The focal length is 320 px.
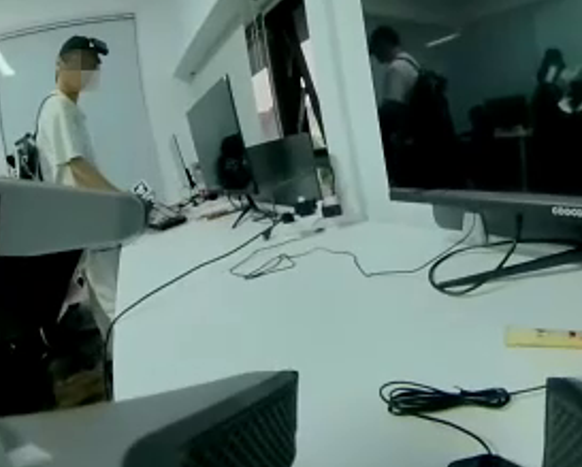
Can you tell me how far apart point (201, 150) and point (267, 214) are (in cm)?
47.7

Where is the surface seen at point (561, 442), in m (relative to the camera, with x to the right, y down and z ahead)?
(0.063, 0.057, 0.054)

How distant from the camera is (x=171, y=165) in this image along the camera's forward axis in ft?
9.332

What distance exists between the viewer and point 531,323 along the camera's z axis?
26.5cm

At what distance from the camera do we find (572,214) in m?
0.247

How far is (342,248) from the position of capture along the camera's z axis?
66.5 cm

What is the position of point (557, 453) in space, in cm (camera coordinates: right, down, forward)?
(6.3, 6.1, 5.5)

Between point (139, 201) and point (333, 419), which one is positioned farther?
point (333, 419)

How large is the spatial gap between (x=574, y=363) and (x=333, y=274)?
39.7cm

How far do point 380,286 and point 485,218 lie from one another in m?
0.215

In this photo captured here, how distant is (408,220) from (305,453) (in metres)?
0.652

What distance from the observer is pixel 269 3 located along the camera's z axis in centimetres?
140.8

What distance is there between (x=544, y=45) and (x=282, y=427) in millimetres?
368

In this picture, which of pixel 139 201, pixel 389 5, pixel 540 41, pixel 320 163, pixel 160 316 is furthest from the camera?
pixel 320 163

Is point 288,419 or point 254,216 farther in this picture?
point 254,216

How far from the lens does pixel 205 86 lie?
8.033 ft

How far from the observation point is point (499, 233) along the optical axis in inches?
17.57

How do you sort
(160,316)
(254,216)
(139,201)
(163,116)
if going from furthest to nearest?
(163,116) → (254,216) → (160,316) → (139,201)

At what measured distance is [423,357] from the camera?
0.961 feet

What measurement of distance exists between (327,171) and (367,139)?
16.7cm

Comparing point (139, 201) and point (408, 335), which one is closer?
point (139, 201)

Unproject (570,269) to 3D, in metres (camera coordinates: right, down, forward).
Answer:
(0.356, 0.054, 0.312)

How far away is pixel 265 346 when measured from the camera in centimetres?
41.0
